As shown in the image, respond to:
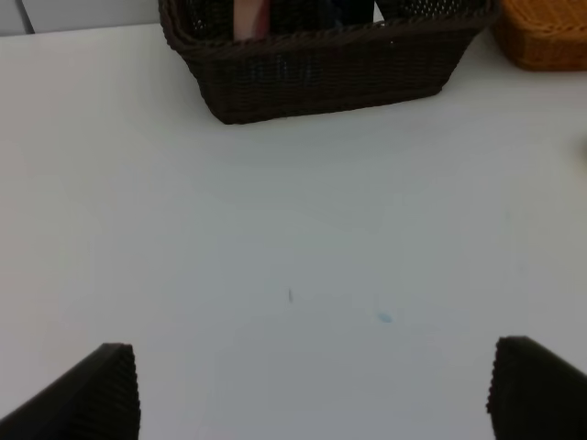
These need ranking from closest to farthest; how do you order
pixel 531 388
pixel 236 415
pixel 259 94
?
pixel 531 388 < pixel 236 415 < pixel 259 94

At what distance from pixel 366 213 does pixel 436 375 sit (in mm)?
148

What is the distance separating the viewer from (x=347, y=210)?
46.8 cm

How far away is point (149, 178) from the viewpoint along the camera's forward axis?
486 millimetres

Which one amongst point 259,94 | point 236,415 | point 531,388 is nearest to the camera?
point 531,388

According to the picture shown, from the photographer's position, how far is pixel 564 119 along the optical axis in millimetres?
549

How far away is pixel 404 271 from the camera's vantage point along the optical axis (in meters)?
0.429

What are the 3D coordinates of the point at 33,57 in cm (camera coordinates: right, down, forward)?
(-28.1, -17.6, 59.5)

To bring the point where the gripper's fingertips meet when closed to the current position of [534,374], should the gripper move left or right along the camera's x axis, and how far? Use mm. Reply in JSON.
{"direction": "right", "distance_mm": 39}

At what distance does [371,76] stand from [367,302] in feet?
0.706

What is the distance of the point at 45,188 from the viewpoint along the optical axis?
47.6cm

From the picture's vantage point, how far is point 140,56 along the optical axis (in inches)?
23.64

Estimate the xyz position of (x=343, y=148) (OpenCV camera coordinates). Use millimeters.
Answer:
(42, -69, 515)

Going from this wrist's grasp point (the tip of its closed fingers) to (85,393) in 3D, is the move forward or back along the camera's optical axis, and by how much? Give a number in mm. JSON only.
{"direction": "back", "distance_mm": 26}

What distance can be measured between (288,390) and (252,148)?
234mm

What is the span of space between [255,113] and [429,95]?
0.581ft

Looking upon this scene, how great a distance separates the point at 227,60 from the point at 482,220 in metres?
0.245

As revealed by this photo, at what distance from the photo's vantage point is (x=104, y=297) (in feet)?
1.341

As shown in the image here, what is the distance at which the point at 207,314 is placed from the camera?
40.1 centimetres

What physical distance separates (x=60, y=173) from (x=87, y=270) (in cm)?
11.2

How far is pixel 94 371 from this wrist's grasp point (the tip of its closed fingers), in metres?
0.046

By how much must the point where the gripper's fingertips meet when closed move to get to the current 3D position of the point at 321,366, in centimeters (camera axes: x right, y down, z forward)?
(1.2, 6.7, 25.3)

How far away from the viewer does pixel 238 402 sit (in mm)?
360

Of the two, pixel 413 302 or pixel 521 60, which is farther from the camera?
pixel 521 60

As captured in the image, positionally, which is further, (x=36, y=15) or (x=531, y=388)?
(x=36, y=15)

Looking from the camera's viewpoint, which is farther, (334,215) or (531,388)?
(334,215)

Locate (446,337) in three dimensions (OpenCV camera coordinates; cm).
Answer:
(10.4, 8.0, 39.3)
